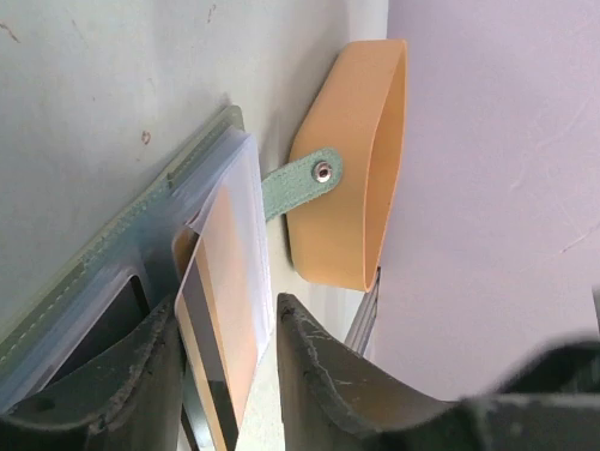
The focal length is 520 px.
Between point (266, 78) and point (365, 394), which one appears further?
point (266, 78)

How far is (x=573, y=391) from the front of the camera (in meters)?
0.180

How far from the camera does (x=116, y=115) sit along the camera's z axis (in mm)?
127

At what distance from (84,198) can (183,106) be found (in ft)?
0.183

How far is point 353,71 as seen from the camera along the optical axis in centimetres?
32.6

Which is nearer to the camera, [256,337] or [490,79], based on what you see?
[256,337]

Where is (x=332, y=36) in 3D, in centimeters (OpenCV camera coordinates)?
(2.0, -12.5, 34.9)

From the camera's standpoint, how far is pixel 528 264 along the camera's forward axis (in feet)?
2.304

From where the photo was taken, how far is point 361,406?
0.070 metres

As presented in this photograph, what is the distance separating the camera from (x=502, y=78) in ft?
2.117

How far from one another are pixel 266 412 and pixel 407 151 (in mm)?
486

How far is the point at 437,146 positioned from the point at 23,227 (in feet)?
2.102

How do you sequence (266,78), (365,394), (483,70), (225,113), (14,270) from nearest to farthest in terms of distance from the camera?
(365,394), (14,270), (225,113), (266,78), (483,70)

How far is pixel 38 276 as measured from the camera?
4.12 inches

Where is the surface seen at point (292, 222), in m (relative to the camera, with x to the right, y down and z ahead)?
(-0.005, -0.001, 0.269)

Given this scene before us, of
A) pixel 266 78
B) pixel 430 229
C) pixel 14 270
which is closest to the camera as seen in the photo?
pixel 14 270

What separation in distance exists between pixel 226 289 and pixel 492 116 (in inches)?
22.77

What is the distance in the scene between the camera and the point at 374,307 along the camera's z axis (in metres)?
0.757

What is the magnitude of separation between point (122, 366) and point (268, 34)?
0.181 metres

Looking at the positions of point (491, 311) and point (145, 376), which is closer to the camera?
point (145, 376)

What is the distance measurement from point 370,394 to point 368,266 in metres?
0.260

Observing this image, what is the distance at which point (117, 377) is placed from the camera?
0.081 m

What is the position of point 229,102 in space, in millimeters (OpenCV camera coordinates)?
(-27, -47, 196)
